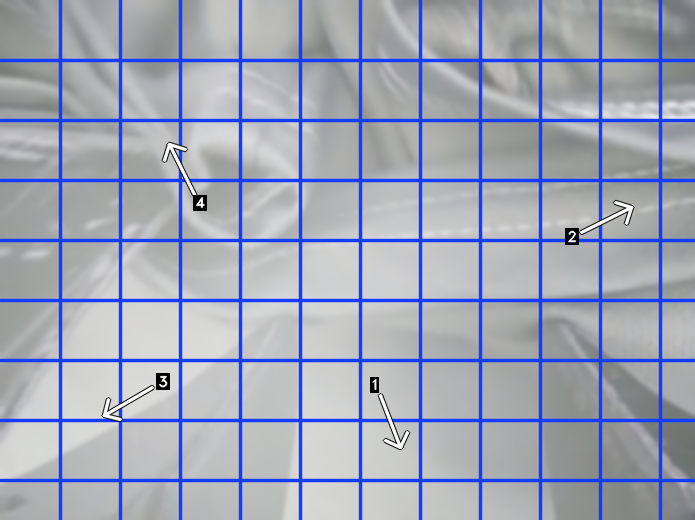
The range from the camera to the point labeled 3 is 0.22 m.
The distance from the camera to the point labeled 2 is 0.13 m.
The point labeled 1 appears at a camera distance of 0.20 m.
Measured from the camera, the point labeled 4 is 0.14 m away.
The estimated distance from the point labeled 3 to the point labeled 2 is 0.14 m.
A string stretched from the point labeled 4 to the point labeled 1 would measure 0.09 m.
